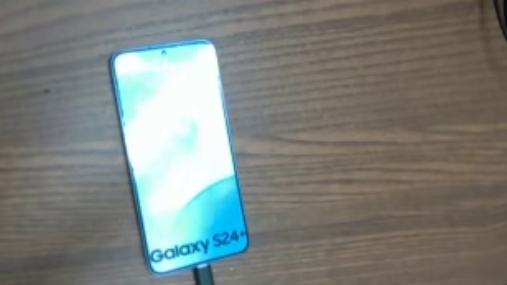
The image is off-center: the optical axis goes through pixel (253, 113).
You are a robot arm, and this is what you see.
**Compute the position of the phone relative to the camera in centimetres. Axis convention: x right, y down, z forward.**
(-5.9, -2.6, 38.0)

